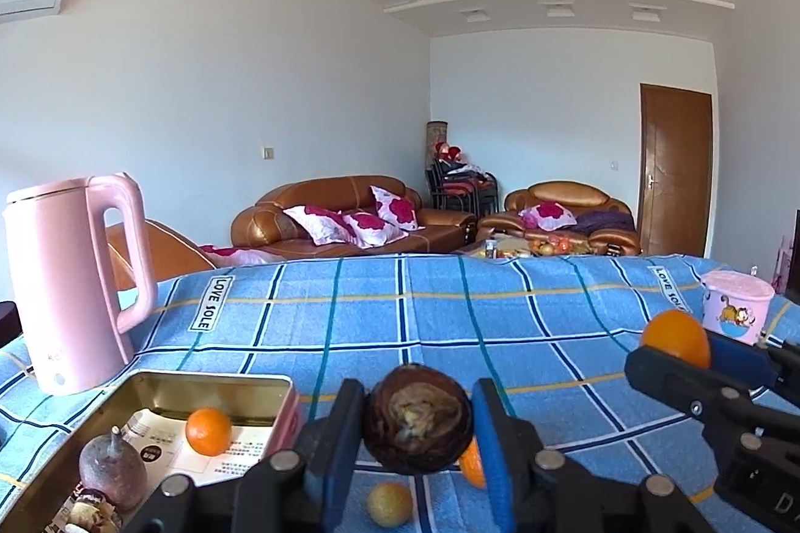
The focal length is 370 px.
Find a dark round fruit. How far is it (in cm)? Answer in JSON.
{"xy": [416, 413], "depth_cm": 10.6}
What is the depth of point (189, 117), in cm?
191.2
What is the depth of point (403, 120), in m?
3.943
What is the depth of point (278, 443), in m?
0.189
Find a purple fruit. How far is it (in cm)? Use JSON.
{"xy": [117, 460], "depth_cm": 14.9}
